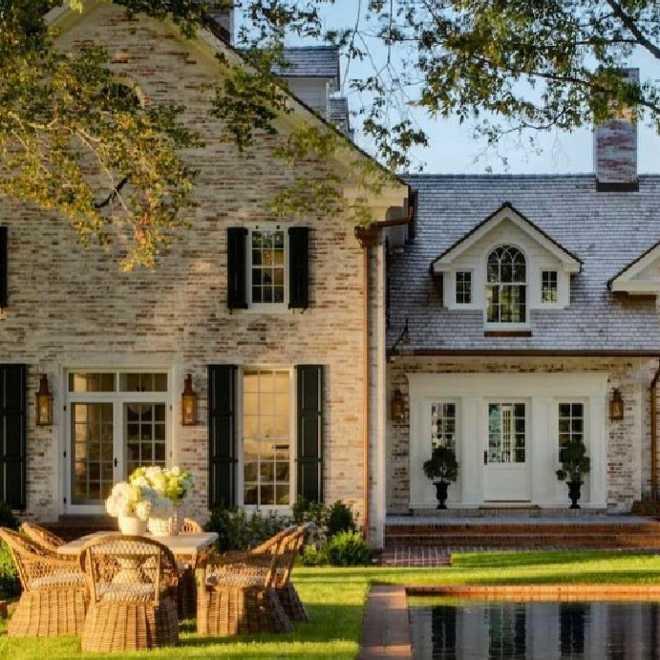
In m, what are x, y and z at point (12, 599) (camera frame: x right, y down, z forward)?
(-3.53, 3.00, 16.31)

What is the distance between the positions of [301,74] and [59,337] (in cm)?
732

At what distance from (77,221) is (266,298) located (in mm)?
5685

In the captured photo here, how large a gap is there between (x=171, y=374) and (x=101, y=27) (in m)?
5.51

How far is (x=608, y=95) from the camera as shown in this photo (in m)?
18.2

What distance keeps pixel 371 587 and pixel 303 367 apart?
5800mm

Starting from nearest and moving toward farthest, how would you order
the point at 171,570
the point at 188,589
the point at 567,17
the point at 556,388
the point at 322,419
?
the point at 171,570
the point at 188,589
the point at 567,17
the point at 322,419
the point at 556,388

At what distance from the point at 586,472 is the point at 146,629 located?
52.5 feet

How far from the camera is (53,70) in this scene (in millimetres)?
16082

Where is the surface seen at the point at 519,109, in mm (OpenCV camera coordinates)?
(2260, -2636, 17778)

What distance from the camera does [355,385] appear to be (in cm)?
2275

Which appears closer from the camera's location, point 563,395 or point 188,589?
point 188,589

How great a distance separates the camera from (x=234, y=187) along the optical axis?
22935mm

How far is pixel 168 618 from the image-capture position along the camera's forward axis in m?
12.3

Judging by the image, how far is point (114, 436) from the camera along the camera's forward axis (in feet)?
76.4

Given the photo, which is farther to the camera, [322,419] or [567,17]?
[322,419]

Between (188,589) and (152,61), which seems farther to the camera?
(152,61)

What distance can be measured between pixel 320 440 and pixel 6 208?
6092 millimetres

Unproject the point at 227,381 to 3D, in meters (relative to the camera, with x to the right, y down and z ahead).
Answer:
(-1.58, 0.80, 22.83)

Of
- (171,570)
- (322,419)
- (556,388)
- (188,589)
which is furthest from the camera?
(556,388)

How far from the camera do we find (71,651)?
12.1 metres

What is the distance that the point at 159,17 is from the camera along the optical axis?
15.8 meters

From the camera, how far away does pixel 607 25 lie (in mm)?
18078
